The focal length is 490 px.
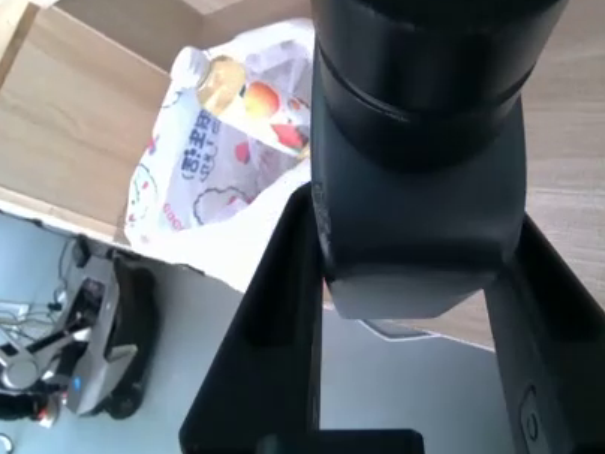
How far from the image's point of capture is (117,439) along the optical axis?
206.5 centimetres

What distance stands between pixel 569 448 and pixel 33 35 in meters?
0.976

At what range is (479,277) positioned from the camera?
9.0cm

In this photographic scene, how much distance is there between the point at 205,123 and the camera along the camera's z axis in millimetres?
654

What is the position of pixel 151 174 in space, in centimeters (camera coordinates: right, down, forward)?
(-18.0, -6.4, 61.0)

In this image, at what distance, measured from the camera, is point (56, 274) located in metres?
3.036

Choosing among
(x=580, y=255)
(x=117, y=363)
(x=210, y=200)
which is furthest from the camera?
(x=117, y=363)

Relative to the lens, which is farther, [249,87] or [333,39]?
[249,87]

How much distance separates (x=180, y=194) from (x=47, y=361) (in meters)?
1.744

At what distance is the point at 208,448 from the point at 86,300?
2.421 m

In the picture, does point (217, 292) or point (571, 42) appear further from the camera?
point (217, 292)

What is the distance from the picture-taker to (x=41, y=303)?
3.008m

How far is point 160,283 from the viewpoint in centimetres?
230.2

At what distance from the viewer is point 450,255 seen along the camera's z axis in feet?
0.279

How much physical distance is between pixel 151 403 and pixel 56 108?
1443 millimetres

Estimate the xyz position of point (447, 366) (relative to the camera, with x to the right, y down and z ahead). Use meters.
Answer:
(0.354, 0.341, 1.172)

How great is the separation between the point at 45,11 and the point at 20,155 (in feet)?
0.796

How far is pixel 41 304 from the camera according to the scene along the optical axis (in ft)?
9.868

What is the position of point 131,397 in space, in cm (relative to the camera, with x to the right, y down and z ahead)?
(-67.4, 67.7, 202.3)

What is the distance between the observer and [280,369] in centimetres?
7.9

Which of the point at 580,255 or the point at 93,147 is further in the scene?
the point at 93,147

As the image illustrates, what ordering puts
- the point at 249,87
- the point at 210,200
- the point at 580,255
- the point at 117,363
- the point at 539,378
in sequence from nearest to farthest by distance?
the point at 539,378 < the point at 580,255 < the point at 249,87 < the point at 210,200 < the point at 117,363

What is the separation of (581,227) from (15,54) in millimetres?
874
